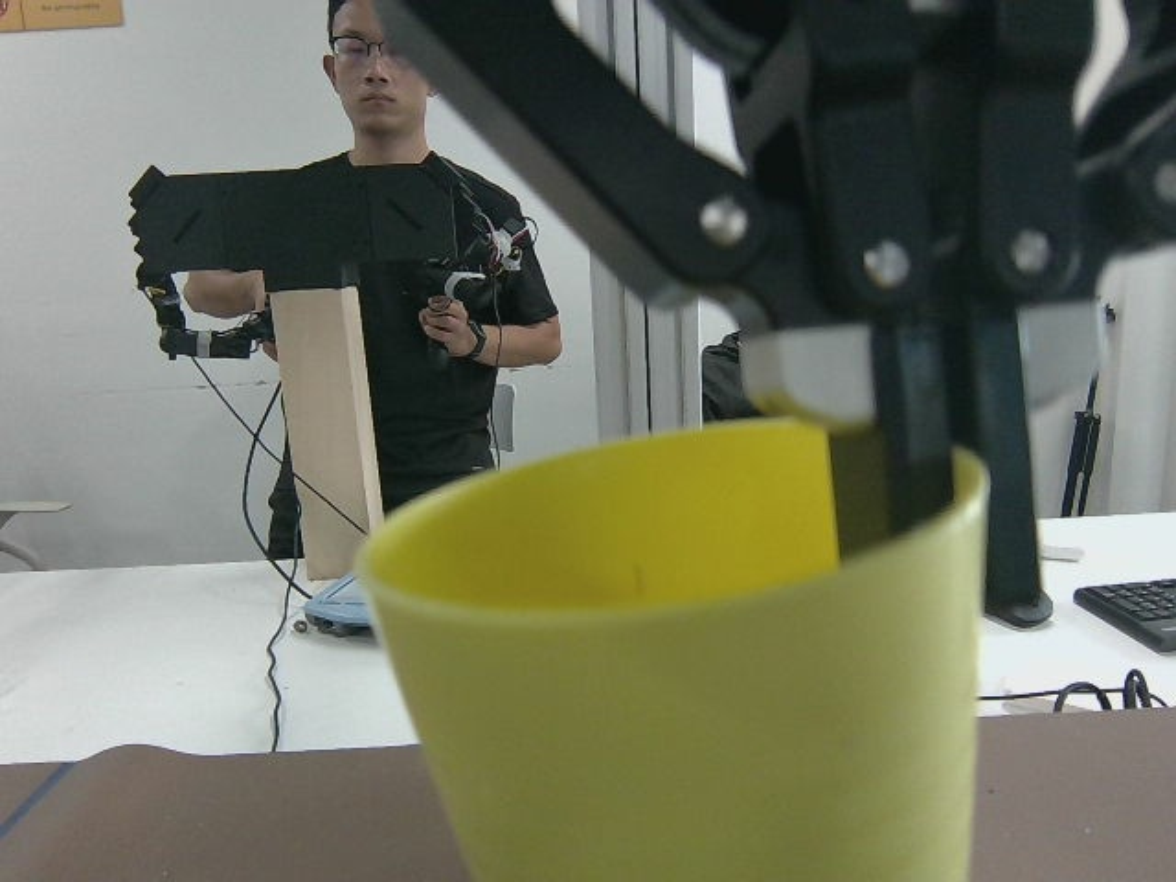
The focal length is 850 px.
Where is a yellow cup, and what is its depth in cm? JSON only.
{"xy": [655, 684], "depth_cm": 10.3}
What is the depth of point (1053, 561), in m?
1.12
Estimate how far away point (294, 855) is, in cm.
47.6
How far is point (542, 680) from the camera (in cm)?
10.5
